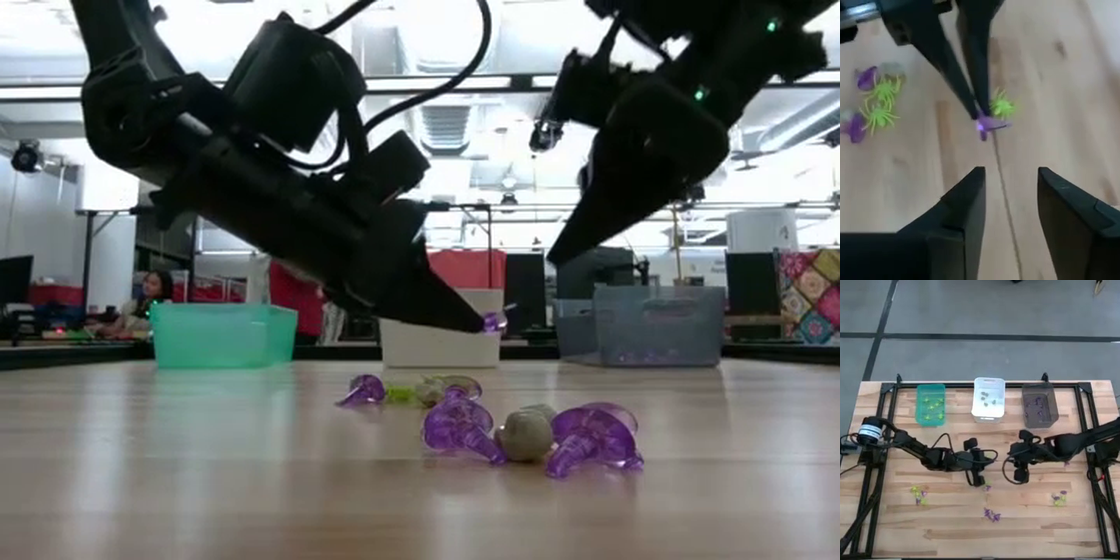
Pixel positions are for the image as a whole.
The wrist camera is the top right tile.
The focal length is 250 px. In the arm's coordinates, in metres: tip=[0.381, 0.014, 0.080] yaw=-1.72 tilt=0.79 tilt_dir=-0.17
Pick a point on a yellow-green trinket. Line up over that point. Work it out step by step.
Yellow-green trinket: at (1002, 105)
Where the gripper would land: (1003, 211)
Gap right in the picture ≈ -0.001 m
Gap up in the picture ≈ 0.088 m
Picture right, in the arm's axes = (cos(yaw), sin(yaw)) = (cos(-1.72), sin(-1.72)) = (-0.149, -0.989)
Picture up, in the arm's axes = (-sin(yaw), cos(yaw)) = (0.989, -0.149)
Move = gap right × picture right + gap up × picture up = -0.001 × (-0.149, -0.989) + 0.088 × (0.989, -0.149) = (0.087, -0.012) m
New position = tip + move = (0.381, 0.014) + (0.087, -0.012) = (0.468, 0.002) m
Length of the move = √(0.087² + (-0.012)²) = 0.088 m
Lined up already (within 0.02 m)? 0.088 ≥ 0.02, so no
